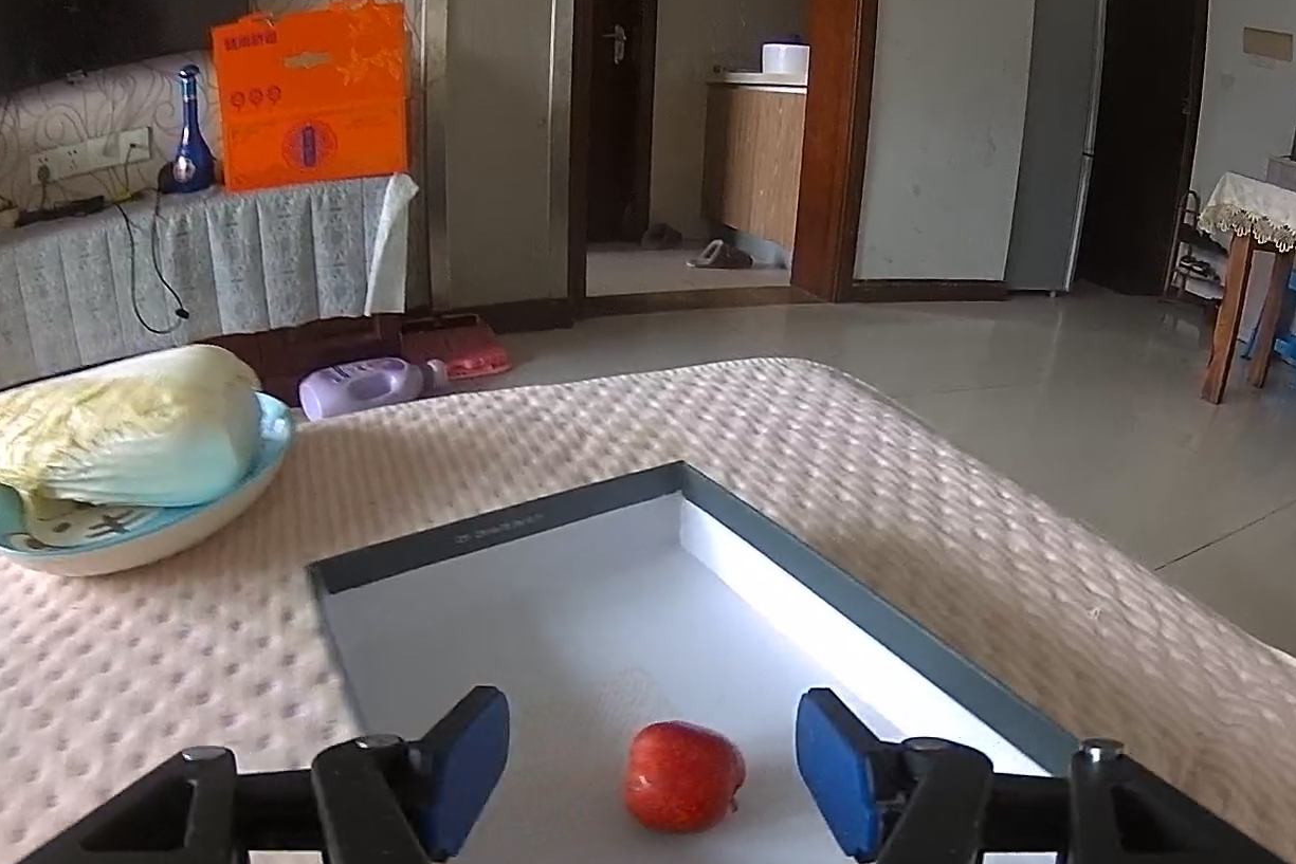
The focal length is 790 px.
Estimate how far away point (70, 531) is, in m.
0.354
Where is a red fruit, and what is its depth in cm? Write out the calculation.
Position in the image: (682, 785)
Endpoints: (626, 768), (739, 788)
Size in the image = sqrt((739 - 626)^2 + (788 - 768)^2) = 115 px
Actual size: about 3.4 cm
Depth = focal length * actual size / size in the image = 790 * 3.4 / 115 = 23.4 cm
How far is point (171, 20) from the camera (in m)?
1.350
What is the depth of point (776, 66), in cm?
285.0
